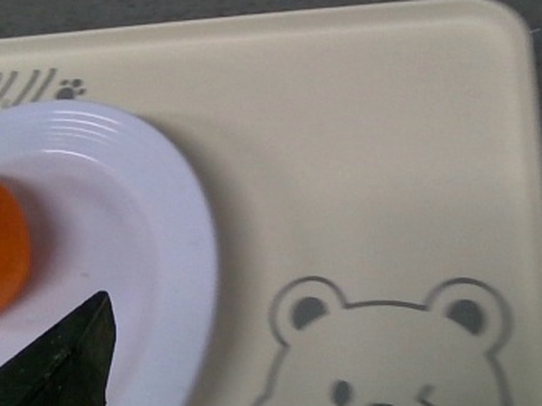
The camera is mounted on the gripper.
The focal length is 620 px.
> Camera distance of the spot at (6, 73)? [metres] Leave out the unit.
0.409
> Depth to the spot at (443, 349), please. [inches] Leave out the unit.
10.1
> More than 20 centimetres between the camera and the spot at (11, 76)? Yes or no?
Yes
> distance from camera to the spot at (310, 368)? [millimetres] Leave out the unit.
269
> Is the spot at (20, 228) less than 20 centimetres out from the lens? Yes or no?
No
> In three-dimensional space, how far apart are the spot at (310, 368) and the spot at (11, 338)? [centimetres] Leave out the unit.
15.3
